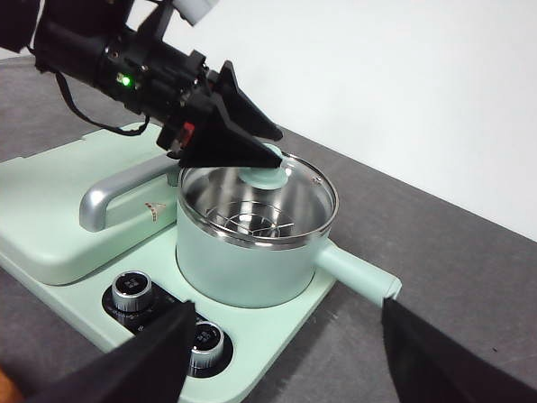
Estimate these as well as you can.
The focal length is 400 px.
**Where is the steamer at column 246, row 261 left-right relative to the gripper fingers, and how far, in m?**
0.037 m left

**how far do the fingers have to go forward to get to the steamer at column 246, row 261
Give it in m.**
~0.212 m

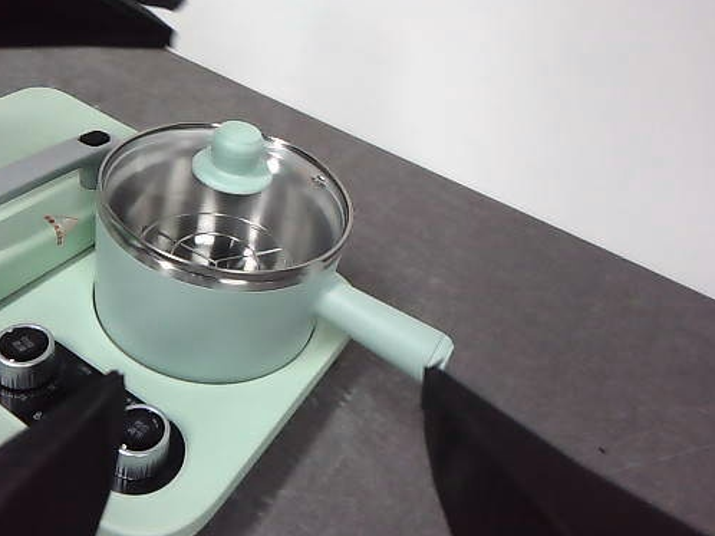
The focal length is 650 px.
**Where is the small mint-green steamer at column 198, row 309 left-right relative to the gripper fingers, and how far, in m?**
0.041 m left

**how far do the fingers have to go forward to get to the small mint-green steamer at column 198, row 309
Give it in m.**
~0.212 m

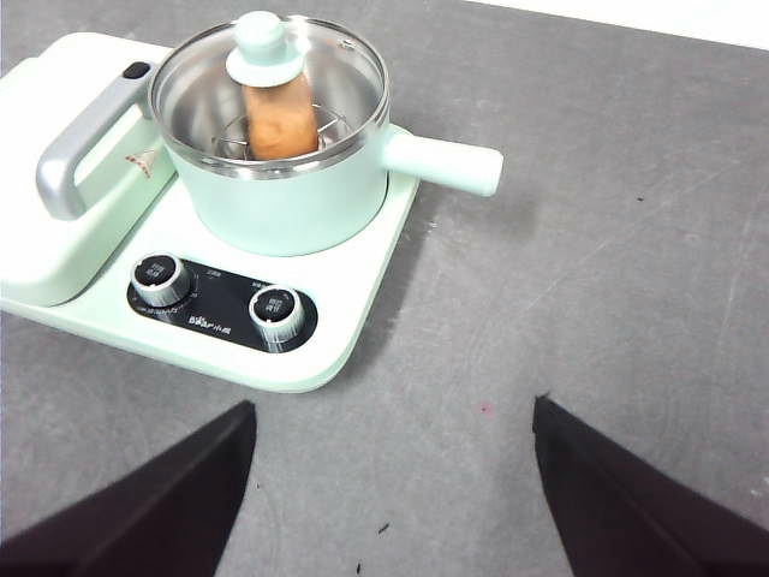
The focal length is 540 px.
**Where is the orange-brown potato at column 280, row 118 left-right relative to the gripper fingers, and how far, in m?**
0.076 m left

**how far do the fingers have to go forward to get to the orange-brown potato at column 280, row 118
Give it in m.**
~0.271 m

